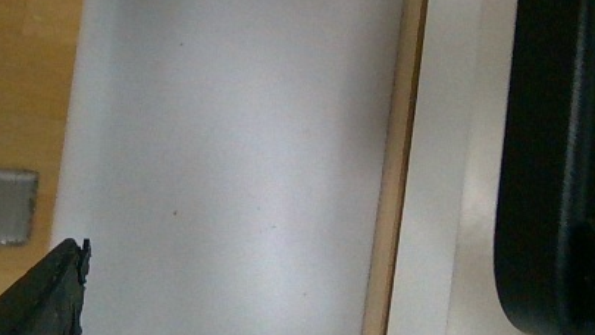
To center the black handle on the gripper's axis, what sideways and vertical motion is required? Answer in a sentence.
Answer: Go 4.5 cm right and 3.2 cm up.
What distance along the pointing axis separates the jaws from the black handle? Tell me briefly.
Answer: 1.2 cm or so.
